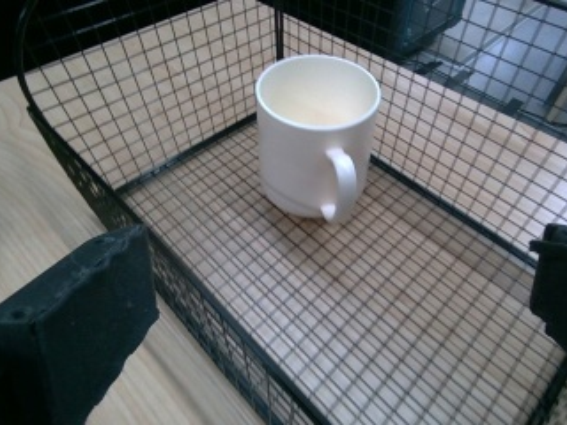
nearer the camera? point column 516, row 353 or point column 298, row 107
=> point column 516, row 353
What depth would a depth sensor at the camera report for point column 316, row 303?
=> 25.6 cm
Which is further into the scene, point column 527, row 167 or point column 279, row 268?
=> point column 527, row 167
